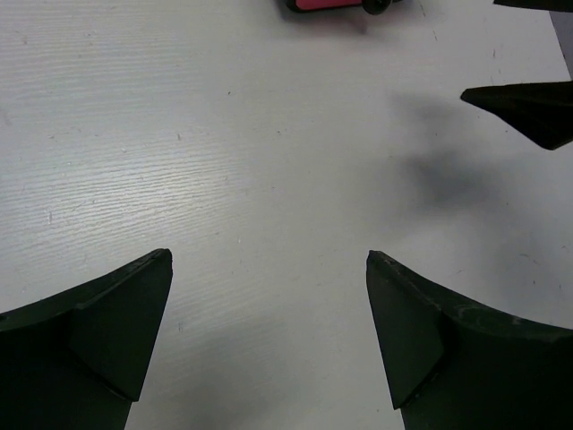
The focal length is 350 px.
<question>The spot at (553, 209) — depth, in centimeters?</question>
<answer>46.9 cm.</answer>
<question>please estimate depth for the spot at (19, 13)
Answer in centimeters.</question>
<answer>25.6 cm.</answer>
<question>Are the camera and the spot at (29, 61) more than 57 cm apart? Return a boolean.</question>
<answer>False</answer>
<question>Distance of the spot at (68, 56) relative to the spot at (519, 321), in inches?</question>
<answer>12.6 in.</answer>
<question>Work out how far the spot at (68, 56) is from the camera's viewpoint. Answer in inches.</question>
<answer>10.4 in.</answer>
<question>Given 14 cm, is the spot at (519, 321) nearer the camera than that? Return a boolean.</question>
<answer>True</answer>
